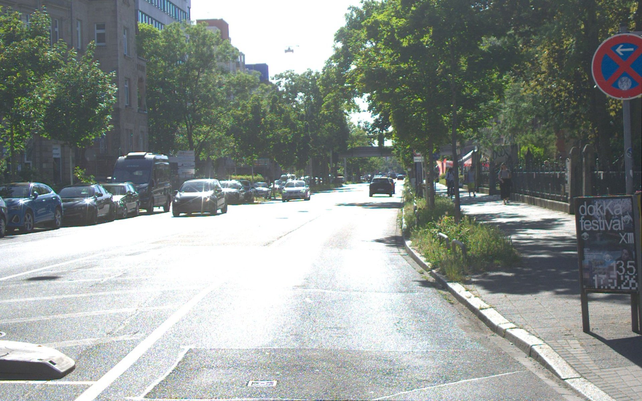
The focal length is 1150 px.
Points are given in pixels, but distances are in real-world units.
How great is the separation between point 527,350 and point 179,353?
3.17m

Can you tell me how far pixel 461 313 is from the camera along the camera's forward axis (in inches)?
524

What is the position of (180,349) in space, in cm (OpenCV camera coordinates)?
(-125, 137, 1033)

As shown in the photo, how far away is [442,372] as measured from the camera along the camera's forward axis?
9.21m

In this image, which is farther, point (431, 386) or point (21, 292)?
point (21, 292)

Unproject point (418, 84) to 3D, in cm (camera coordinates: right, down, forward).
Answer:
(309, -345, 3542)

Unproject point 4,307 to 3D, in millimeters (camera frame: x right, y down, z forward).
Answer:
(-3605, 1268, 13134)

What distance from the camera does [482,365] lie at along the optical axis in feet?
31.5

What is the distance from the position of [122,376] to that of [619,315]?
17.7 ft

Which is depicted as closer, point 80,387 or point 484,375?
point 80,387

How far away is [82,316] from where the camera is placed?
1242cm

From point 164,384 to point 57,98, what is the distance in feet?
113

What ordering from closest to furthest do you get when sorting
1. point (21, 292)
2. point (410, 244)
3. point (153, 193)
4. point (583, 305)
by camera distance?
point (583, 305)
point (21, 292)
point (410, 244)
point (153, 193)

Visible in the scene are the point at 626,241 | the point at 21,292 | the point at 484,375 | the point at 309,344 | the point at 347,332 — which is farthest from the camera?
the point at 626,241

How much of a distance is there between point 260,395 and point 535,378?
2.24m

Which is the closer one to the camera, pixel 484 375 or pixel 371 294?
pixel 484 375

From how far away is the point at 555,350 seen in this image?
9863 millimetres

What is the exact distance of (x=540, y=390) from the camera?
8.44 metres

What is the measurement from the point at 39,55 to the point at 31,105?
5202mm

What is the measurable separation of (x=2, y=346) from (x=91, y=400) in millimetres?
1831

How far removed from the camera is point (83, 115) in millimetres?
48618

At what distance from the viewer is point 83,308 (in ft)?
42.8

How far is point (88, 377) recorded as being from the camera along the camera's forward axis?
8.83 m
